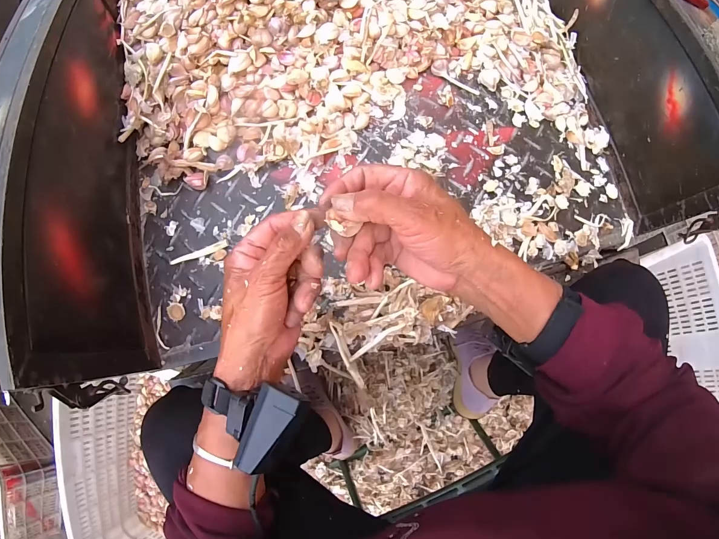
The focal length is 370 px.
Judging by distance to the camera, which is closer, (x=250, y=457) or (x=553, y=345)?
(x=250, y=457)

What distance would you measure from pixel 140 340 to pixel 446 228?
0.353m

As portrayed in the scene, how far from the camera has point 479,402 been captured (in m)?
0.631

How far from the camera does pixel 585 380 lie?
9.89 inches

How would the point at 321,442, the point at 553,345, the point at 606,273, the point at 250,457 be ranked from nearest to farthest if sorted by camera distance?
1. the point at 250,457
2. the point at 553,345
3. the point at 606,273
4. the point at 321,442

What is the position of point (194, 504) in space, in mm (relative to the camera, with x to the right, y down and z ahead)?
(-139, 186, 233)

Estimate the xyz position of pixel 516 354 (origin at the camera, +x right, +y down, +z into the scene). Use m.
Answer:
(0.137, 0.075, 0.301)

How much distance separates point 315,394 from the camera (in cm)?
68.8

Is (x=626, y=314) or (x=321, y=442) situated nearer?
(x=626, y=314)

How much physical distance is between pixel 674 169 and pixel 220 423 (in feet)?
1.786

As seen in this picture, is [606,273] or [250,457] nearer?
[250,457]

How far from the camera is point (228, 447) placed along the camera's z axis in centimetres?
24.9

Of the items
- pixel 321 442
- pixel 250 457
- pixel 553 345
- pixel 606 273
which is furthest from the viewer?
pixel 321 442

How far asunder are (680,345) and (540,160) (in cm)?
62.3

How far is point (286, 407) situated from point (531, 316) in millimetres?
191

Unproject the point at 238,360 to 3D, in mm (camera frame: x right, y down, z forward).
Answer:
(-90, 66, 257)

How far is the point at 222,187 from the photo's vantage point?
0.431 metres

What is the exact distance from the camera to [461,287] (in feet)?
0.920

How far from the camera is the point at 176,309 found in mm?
401

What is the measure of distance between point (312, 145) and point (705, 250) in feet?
2.497

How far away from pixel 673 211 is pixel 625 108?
6.10 inches

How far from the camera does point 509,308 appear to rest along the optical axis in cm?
26.9

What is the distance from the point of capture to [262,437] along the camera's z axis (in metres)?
0.230
